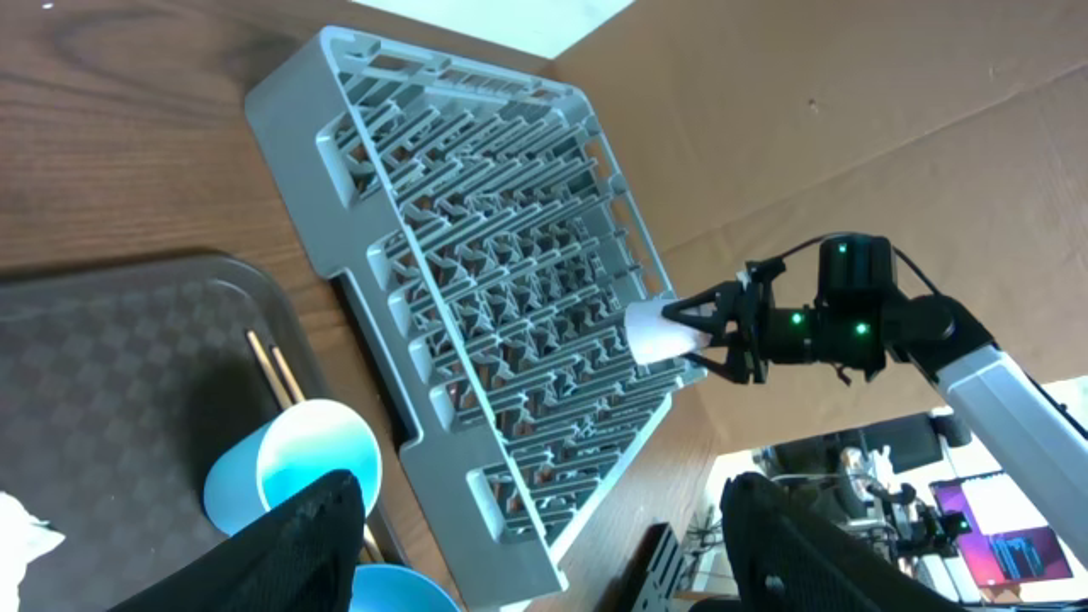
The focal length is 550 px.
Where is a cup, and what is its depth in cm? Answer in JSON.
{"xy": [315, 441], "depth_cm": 32.8}
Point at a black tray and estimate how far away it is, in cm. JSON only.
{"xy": [133, 388], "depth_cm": 31.6}
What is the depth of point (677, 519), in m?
0.810
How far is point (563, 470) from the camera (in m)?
0.597
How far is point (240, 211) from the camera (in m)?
0.412
